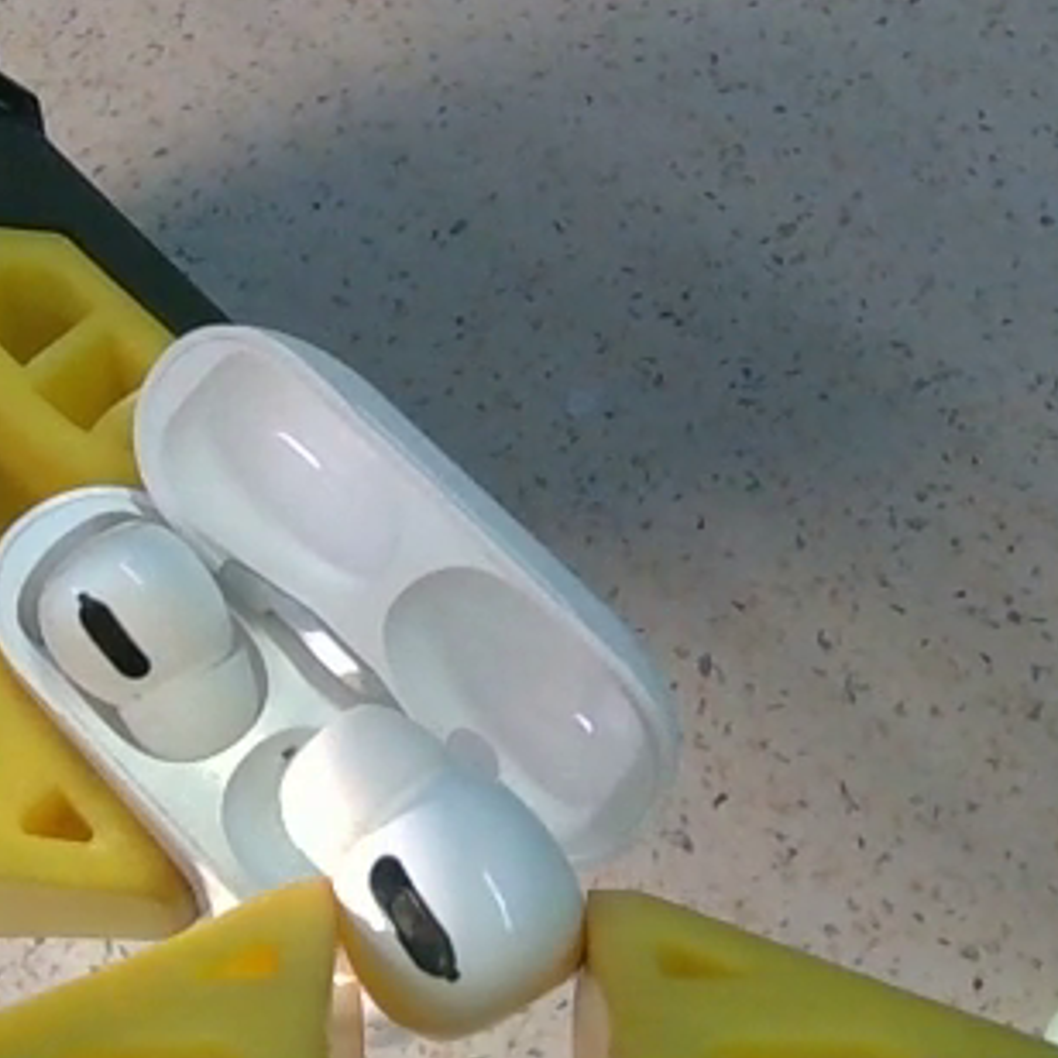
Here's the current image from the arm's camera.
[request] narrower than 0.05 m, the lid at (279, 458)? True or false?
[reply] true
[request] What distance separates the lid at (279, 458) from the camera, in m? Answer in a sentence.
[reply] The lid at (279, 458) appears at a camera distance of 0.122 m.
[request] What's the as-the-crow-flies distance from the lid at (279, 458) to the earbud at (455, 887), in m? Answer in a sentence.
[reply] The vector from the lid at (279, 458) to the earbud at (455, 887) has a length of 0.051 m.
[request] How long is the lid at (279, 458) at its longest point, in m? Answer in a sentence.
[reply] The longest measurement of the lid at (279, 458) is around 0.058 m.
